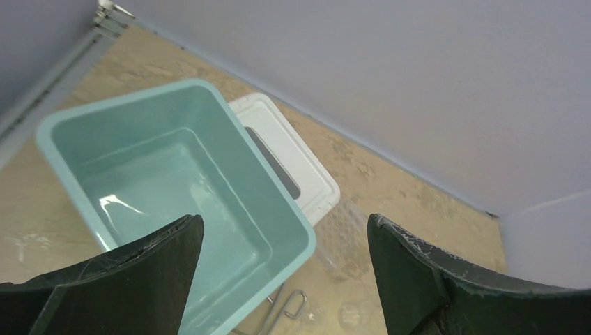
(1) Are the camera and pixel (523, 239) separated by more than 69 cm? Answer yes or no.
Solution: Yes.
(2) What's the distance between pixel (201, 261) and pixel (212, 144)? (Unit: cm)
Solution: 18.0 cm.
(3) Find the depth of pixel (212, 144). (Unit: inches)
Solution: 18.5 in.
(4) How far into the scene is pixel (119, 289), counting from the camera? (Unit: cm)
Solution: 7.8 cm.
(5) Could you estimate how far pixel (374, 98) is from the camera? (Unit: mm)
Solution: 641 mm.
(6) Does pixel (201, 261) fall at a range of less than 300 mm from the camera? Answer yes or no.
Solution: No.
